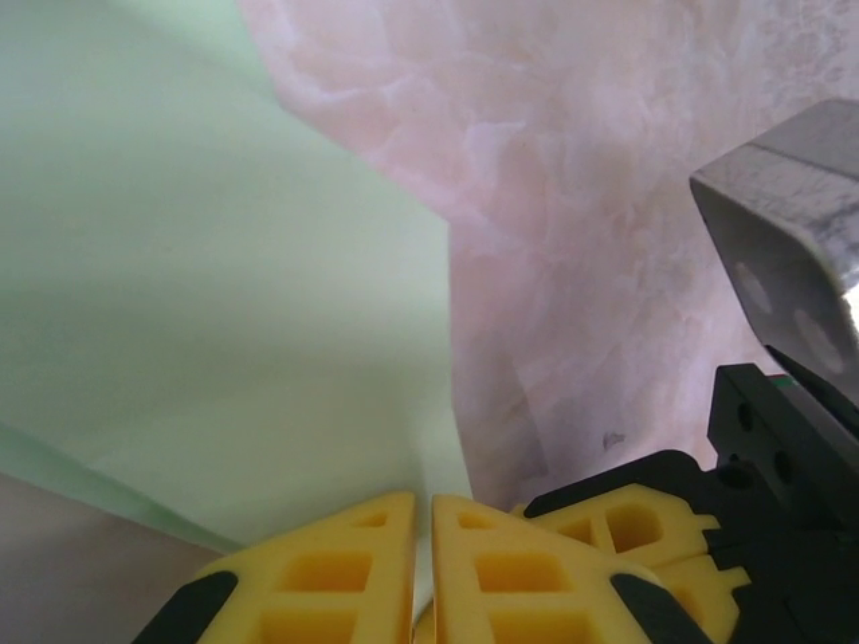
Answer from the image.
> Tell me whether the paper at x=228, y=309 is left or right of the end effector.
left
> For the tool to point directly at the paper at x=228, y=309, does it move up or down in the camera picture?
up
> Tell me how far into the scene the paper at x=228, y=309 sits, measured from the camera. Report lengths in mm.
roughly 79mm
